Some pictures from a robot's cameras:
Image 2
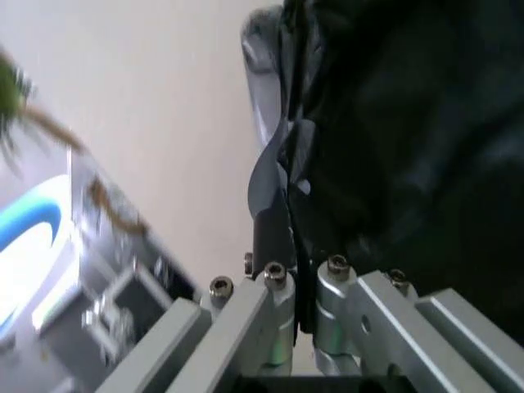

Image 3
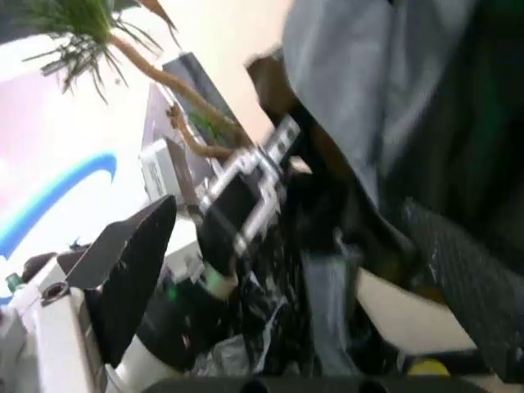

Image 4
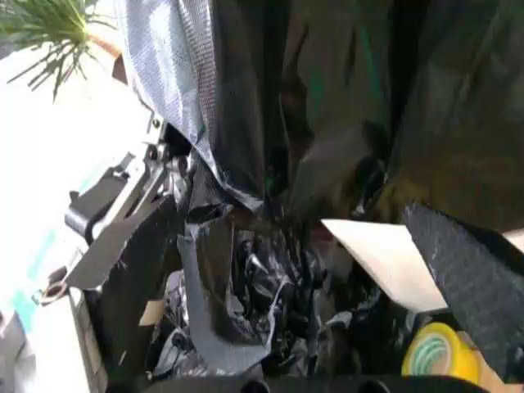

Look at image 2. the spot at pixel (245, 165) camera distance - 43.0 cm
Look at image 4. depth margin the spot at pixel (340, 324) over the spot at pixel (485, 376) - 16.5 cm
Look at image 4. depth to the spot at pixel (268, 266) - 71.9 cm
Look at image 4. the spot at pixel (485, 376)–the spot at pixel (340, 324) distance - 25.5 cm
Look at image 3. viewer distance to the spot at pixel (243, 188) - 19.5 cm
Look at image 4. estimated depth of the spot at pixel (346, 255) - 67.2 cm
